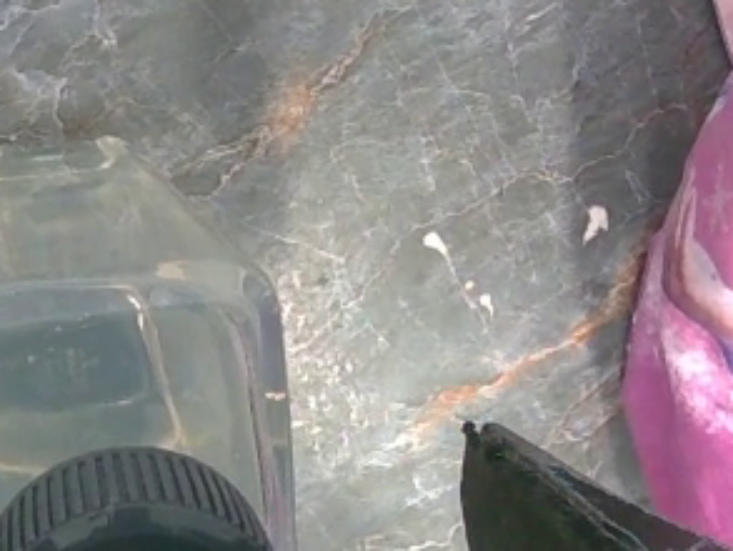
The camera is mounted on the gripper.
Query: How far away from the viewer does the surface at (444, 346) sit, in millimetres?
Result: 296mm.
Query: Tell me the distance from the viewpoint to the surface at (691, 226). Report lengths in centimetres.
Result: I'd say 24.6cm.
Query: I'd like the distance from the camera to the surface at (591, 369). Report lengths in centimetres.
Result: About 30.9cm from the camera.
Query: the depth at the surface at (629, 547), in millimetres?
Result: Depth: 100mm.
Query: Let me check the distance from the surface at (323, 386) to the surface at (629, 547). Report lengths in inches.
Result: Roughly 7.7in.
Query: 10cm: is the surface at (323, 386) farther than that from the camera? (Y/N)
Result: Y.
